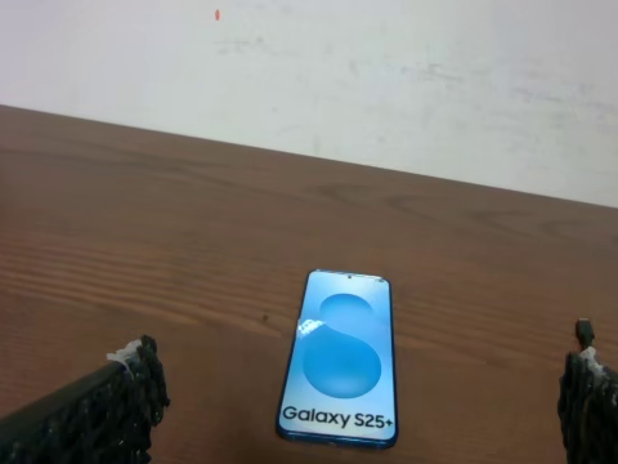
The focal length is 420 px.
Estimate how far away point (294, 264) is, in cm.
39.1
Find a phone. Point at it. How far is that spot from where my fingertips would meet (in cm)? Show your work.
Where the fingertips would meet: pixel (362, 380), depth ~ 9.5 cm
Phone: pixel (339, 398), depth ~ 26.8 cm
Forward = object depth - fingertip depth = 26.8 - 9.5 = 17.3 cm
Right of the fingertips ~ -1.6 cm
Down from the fingertips ~ 7.3 cm
Distance = sqrt(forward**2 + right**2 + down**2) = sqrt(17.3**2 + (-1.6)**2 + 7.3**2) = 18.8 cm
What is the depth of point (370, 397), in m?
0.273
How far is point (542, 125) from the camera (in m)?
0.576
